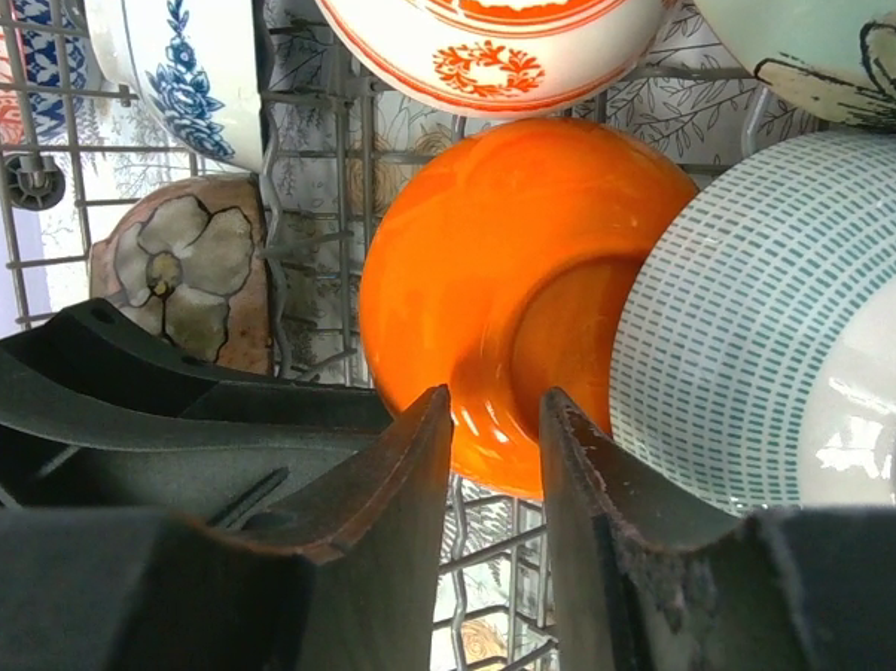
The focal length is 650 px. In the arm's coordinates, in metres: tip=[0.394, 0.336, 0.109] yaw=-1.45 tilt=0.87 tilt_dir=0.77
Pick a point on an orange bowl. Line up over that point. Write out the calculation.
Orange bowl: at (524, 225)
Going straight down, the gripper lands at: (510, 392)
Gap right in the image ≈ -0.004 m
Gap up in the image ≈ 0.039 m
Image right, in the arm's axes = (cos(yaw), sin(yaw)) = (cos(-1.45), sin(-1.45)) = (0.121, -0.993)
Image up, in the arm's axes = (-sin(yaw), cos(yaw)) = (0.993, 0.121)
Move = gap right × image right + gap up × image up = -0.004 × (0.121, -0.993) + 0.039 × (0.993, 0.121) = (0.038, 0.009) m
New position = tip + move = (0.394, 0.336) + (0.038, 0.009) = (0.432, 0.345) m
Length of the move = √(0.038² + 0.009²) = 0.039 m
Lined up before the move (within 0.02 m)? 0.039 ≥ 0.02, so no
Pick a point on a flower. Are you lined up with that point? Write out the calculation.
Flower: at (186, 250)
Going straight down, the gripper lands at: (510, 392)
Gap right in the image ≈ -0.158 m
Gap up in the image ≈ 0.024 m
Image right, in the arm's axes = (cos(yaw), sin(yaw)) = (cos(-1.45), sin(-1.45)) = (0.121, -0.993)
Image up, in the arm's axes = (-sin(yaw), cos(yaw)) = (0.993, 0.121)
Move = gap right × image right + gap up × image up = -0.158 × (0.121, -0.993) + 0.024 × (0.993, 0.121) = (0.005, 0.160) m
New position = tip + move = (0.394, 0.336) + (0.005, 0.160) = (0.399, 0.496) m
Length of the move = √(0.005² + 0.160²) = 0.160 m
Lined up (within 0.02 m)? 0.160 ≥ 0.02, so no
